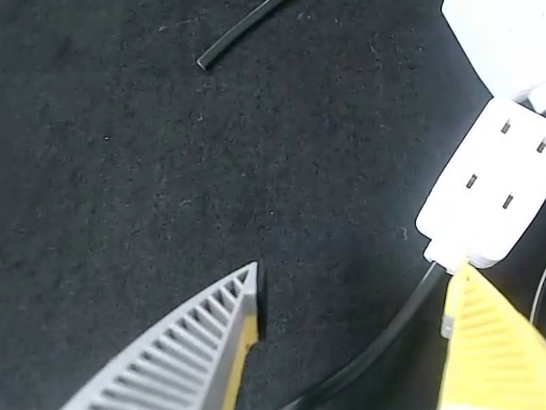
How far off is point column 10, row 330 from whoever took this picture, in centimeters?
approximately 18.1 cm

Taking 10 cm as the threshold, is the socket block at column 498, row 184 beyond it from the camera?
yes

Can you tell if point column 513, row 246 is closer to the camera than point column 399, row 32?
yes

